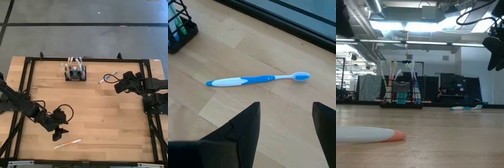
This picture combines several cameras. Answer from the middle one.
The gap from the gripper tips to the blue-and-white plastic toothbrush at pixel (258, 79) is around 16.3 centimeters.
